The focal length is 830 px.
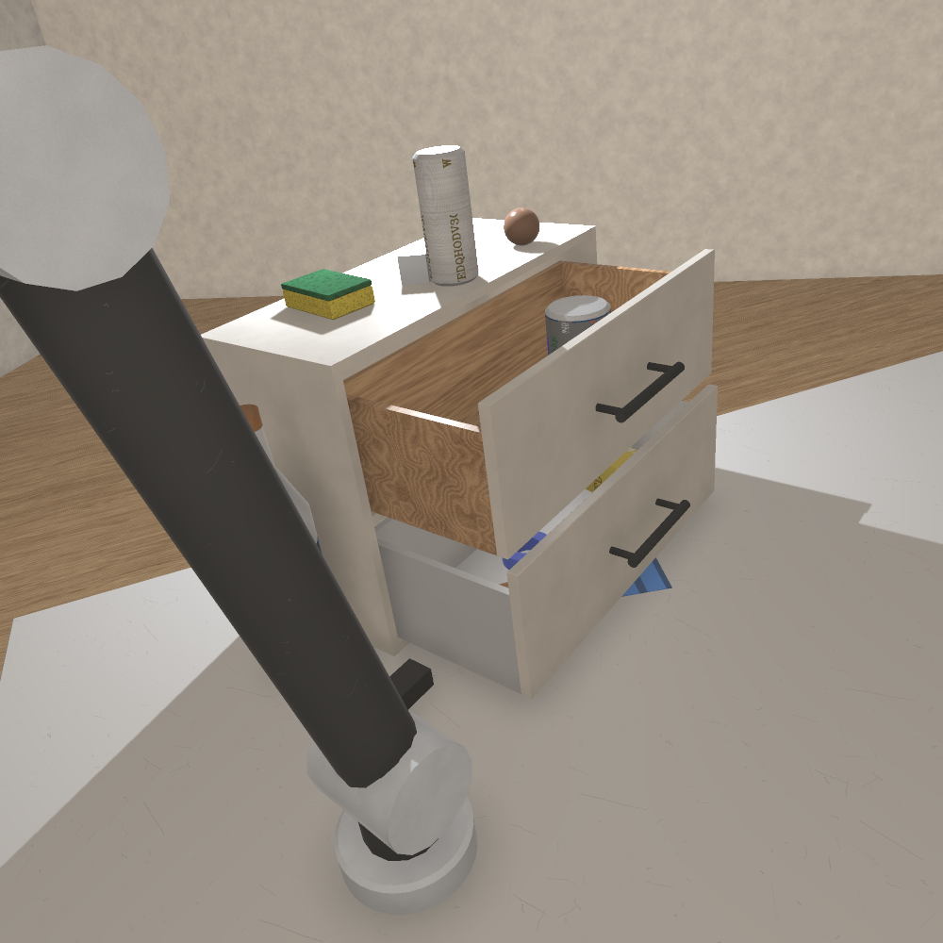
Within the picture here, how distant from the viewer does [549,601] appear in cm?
78.7

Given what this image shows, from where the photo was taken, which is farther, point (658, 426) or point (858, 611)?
point (658, 426)

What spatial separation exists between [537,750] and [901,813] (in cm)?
30.2

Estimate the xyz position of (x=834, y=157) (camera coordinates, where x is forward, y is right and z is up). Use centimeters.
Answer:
(355.6, 155.2, 134.6)

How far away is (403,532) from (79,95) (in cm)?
63.2

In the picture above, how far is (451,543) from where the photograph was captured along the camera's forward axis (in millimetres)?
981

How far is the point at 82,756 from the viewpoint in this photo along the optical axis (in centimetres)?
82.7

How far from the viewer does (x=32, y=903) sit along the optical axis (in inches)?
27.21

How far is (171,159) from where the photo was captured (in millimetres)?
4339

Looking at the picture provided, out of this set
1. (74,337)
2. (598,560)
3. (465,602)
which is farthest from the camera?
(598,560)

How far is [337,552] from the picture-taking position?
86.9 cm

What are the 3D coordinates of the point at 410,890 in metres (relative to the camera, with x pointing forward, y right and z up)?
(0.627, -0.046, -0.316)

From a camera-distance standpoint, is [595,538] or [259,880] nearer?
[259,880]

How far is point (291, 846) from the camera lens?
0.71 m

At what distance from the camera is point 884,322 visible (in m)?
3.31

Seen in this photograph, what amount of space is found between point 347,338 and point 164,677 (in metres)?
0.43

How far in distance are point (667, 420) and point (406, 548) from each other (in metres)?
0.38
